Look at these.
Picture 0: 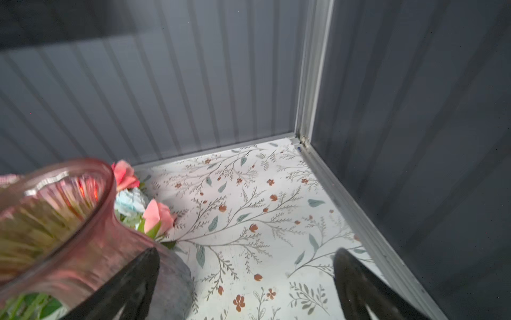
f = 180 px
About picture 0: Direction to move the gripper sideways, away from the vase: right.
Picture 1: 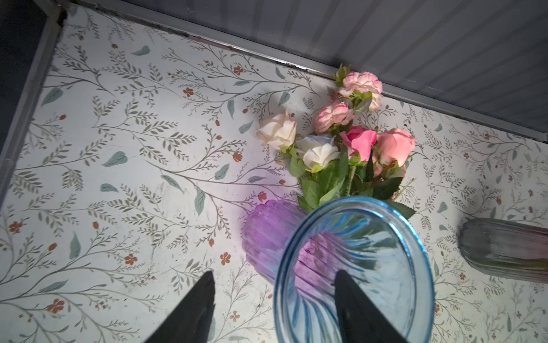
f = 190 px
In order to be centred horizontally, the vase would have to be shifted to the left.
